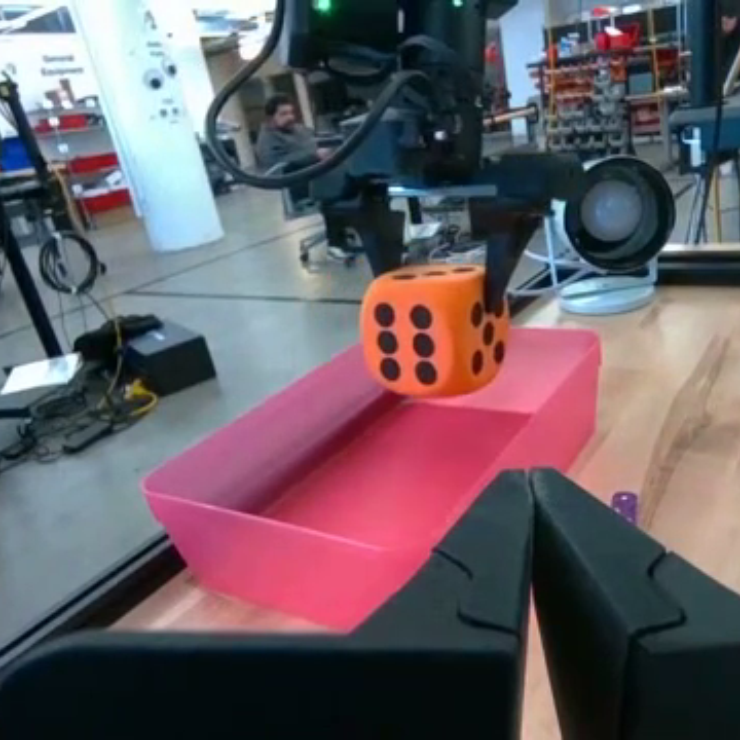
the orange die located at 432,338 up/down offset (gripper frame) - down: 6.0 cm
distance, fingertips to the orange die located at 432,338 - 29.7 cm
